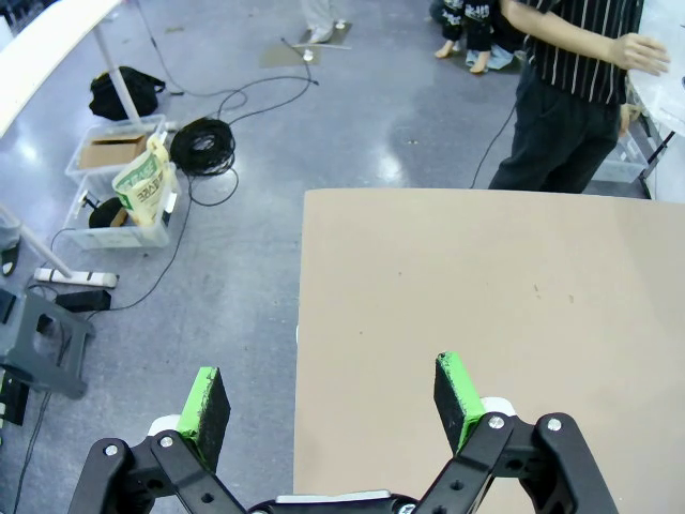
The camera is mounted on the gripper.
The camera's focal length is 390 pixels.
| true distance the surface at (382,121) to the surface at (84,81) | 2.71 m |
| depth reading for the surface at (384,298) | 0.49 m |
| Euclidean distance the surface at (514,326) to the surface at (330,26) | 2.70 m |
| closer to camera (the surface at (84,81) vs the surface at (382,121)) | the surface at (382,121) |
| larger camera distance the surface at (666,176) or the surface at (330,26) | the surface at (330,26) |
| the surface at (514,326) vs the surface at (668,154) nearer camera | the surface at (514,326) |
